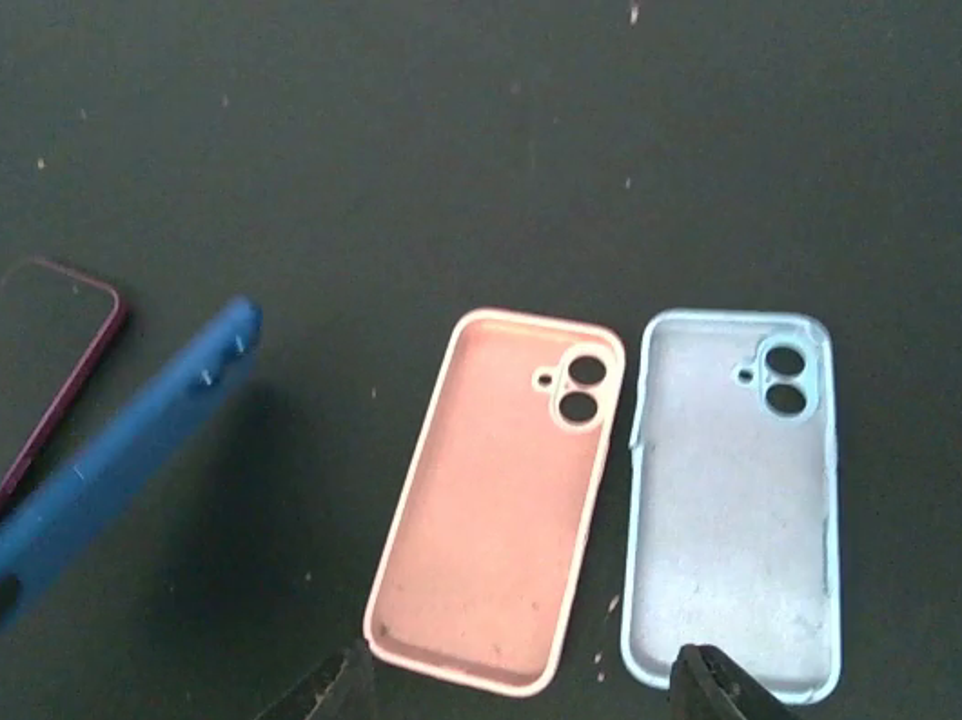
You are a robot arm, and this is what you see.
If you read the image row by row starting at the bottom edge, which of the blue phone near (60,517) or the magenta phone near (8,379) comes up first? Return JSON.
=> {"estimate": "the blue phone"}
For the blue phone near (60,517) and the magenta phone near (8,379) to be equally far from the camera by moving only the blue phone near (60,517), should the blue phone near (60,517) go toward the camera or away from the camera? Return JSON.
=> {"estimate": "away from the camera"}
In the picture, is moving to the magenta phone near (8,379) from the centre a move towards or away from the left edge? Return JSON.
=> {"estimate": "towards"}
